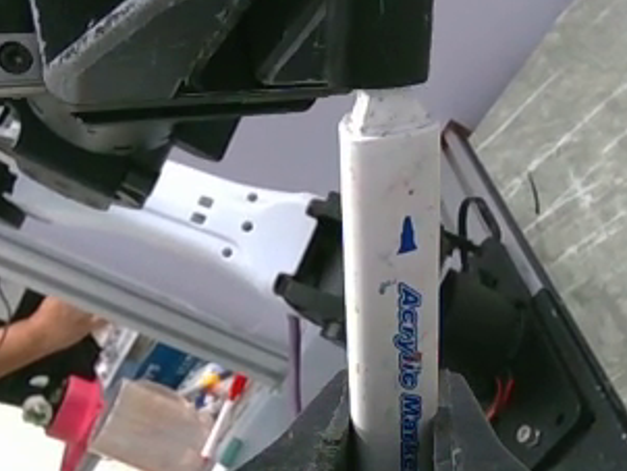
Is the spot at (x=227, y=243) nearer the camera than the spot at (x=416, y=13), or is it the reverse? The spot at (x=416, y=13) is closer to the camera.
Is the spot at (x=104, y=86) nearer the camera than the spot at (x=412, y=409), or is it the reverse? The spot at (x=412, y=409) is closer to the camera.
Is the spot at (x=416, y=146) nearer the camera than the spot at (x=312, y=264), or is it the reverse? The spot at (x=416, y=146) is closer to the camera.
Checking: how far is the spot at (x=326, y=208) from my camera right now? I'd say 451 millimetres.
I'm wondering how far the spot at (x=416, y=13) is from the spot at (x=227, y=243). Around 373 millimetres.
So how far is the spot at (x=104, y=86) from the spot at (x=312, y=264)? It's about 311 millimetres.
